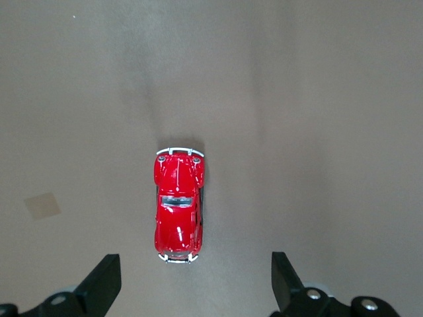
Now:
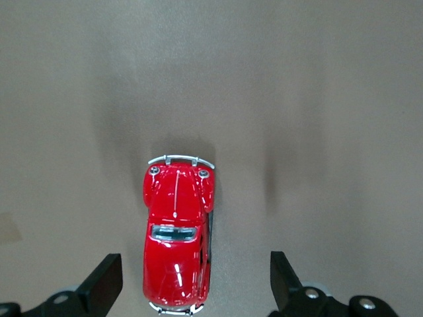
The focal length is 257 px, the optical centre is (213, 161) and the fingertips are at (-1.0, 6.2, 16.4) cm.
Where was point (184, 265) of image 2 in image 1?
[184, 223]
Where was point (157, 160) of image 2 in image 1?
[163, 151]
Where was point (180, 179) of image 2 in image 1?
[180, 165]
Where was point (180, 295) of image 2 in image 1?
[181, 246]
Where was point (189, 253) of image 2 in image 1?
[187, 216]
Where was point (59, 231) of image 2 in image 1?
[89, 206]
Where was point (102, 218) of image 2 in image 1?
[122, 195]
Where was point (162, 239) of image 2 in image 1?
[169, 205]
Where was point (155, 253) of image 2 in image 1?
[164, 215]
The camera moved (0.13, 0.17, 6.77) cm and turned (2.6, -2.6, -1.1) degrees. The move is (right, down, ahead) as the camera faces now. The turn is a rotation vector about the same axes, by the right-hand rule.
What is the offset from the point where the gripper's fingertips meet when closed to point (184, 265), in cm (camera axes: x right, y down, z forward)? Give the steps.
In image 1: (184, 223)
Lens distortion: small
Without the rotation = (184, 223) rotated by (-2.6, 2.6, 1.1) degrees = (194, 235)
Disparity in y = 235 - 265 = -30 px
Pixels from centre = 235 - 161 = 74 px
Depth = (focal length * move down - pixels from centre * move ahead) / disparity = (257 * 0.17 - 74 * 6.77) / (-30) = (43.69 - 500.98) / (-30) = -457.29 / (-30) = 15.2 cm
Right of the camera = (x - centre x) * depth / focal length = (184 - 213) * 15.2 / 257 = -1.7 cm
Down from the camera = (y - centre y) * depth / focal length = (265 - 161) * 15.2 / 257 = 6.2 cm
Offset = (right, down, depth) - fingertips = (-1.7, 6.2, 15.2) - (-1.0, 6.2, 16.4) = (-0.7, 0.0, -1.2) cm
Between the fingers? yes
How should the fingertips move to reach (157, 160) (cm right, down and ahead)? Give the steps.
In image 1: (163, 151)
Lens distortion: small
Without the rotation = (163, 151) rotated by (-2.6, 2.6, 1.1) degrees = (175, 162)
Disparity in x = 175 - 157 = 18 px
Pixels from centre = 175 - 213 = -38 px
Depth = (focal length * move right - pixels from centre * move ahead) / disparity = (257 * 0.13 - (-38) * 6.77) / 18 = (33.41 - (-257.26)) / 18 = 290.67 / 18 = 16.1 cm
Right of the camera = (x - centre x) * depth / focal length = (157 - 213) * 16.1 / 257 = -3.5 cm
Down from the camera = (y - centre y) * depth / focal length = (160 - 161) * 16.1 / 257 = -0.1 cm
Offset = (right, down, depth) - fingertips = (-3.5, -0.1, 16.1) - (-1.0, 6.2, 16.4) = (-2.5, -6.3, -0.3) cm
Between the fingers? no
